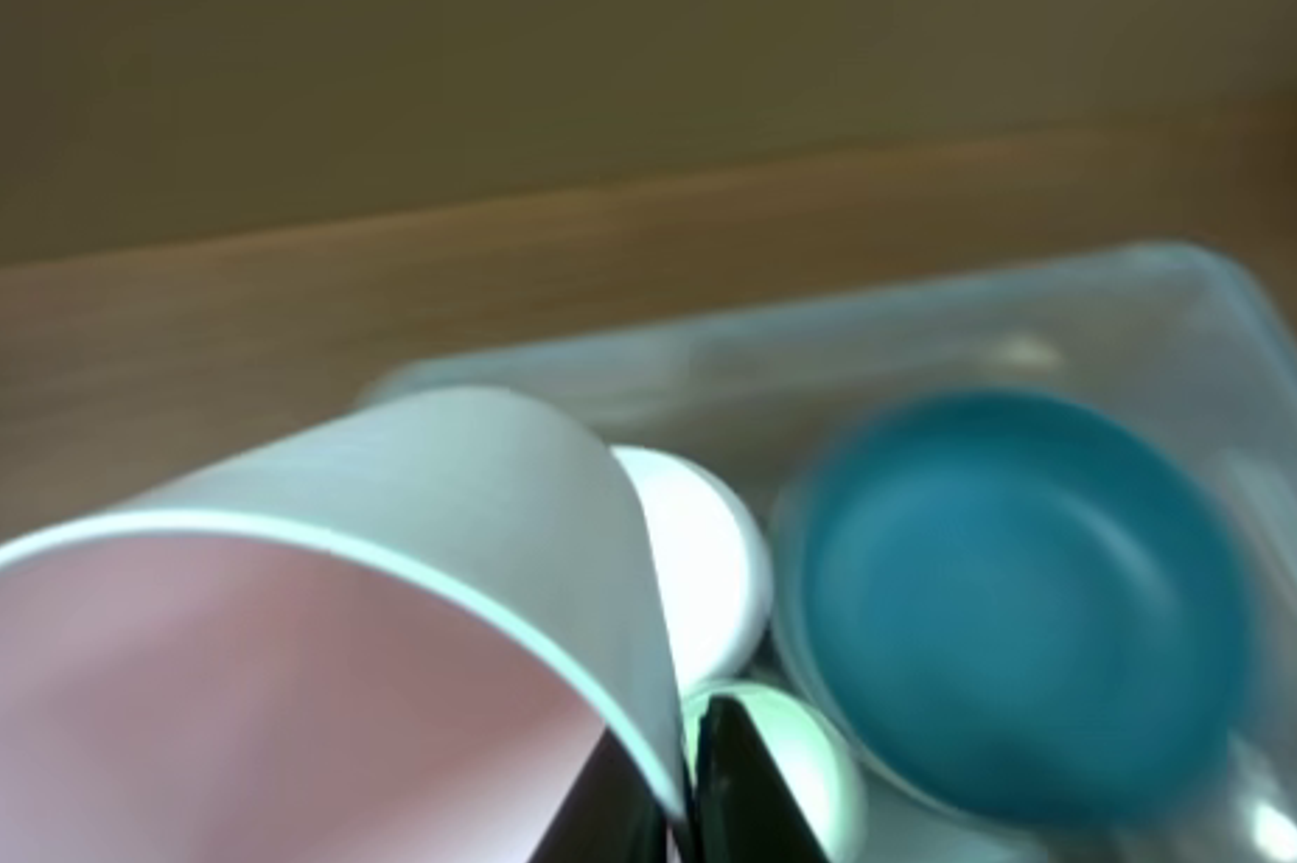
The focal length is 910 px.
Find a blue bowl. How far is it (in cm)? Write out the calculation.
Pixel: (1015, 615)
Edges: (780, 609), (1250, 609)
Apparent size = 1250 - 780 = 470 px
Physical size ≈ 20.1 cm
Distance = focal length × physical size / apparent size = 910 × 20.1 / 470 = 38.9 cm
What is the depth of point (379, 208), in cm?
58.1
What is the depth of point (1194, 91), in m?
0.63
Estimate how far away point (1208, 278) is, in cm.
40.4
